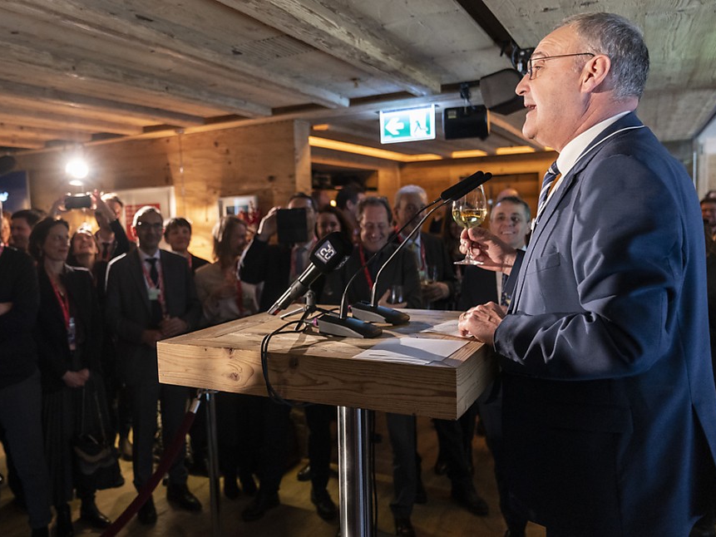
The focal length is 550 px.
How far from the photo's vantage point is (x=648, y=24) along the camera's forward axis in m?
3.00

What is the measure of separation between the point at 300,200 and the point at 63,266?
4.76 feet

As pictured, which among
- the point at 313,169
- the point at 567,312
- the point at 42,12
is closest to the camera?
the point at 567,312

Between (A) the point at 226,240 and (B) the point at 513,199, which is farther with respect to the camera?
(A) the point at 226,240

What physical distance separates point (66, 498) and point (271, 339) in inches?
87.8

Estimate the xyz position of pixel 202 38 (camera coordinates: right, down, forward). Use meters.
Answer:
(-0.87, -1.29, 3.06)

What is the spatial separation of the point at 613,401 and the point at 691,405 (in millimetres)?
160

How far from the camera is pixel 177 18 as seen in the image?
2775 mm

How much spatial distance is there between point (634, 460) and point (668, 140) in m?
8.53

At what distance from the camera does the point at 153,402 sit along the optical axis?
3.02m

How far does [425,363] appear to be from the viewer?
36.3 inches

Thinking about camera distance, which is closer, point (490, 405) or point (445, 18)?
point (490, 405)

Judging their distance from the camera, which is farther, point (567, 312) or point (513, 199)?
point (513, 199)

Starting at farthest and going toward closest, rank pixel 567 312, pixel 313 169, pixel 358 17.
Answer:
pixel 313 169 > pixel 358 17 > pixel 567 312

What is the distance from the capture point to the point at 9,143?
20.2ft

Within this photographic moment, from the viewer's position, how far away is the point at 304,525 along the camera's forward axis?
9.01ft

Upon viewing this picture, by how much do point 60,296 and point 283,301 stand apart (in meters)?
2.08

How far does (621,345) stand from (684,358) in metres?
0.21

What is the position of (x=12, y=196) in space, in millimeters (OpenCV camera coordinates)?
(-4395, -916, 6953)

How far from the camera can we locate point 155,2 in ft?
8.38

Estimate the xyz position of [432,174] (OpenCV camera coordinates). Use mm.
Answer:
(1378, -1722, 10047)

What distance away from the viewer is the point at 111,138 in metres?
5.93

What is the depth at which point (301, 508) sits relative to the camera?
293cm
